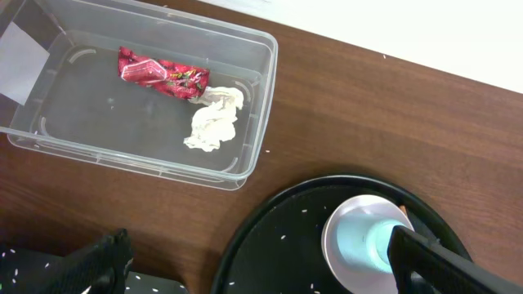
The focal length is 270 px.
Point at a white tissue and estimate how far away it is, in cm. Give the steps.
Location: (215, 117)
Edge pixels: (209, 151), (217, 88)
Span in pixels = √((217 - 209)² + (151 - 88)²) = 64 px
True span ≈ 9.1 cm
Depth = focal length · true span / span in pixels = 270 · 9.1 / 64 = 38.4 cm
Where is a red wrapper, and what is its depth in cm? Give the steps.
Location: (178, 80)
Edge pixels: (118, 63), (205, 87)
Span in pixels = √((205 - 118)² + (87 - 63)²) = 90 px
True span ≈ 13.4 cm
Depth = focal length · true span / span in pixels = 270 · 13.4 / 90 = 40.2 cm
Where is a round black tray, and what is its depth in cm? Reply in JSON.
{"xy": [273, 262], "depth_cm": 34.7}
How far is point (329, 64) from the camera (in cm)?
45.5
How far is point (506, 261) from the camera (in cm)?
39.0
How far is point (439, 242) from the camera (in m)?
0.380
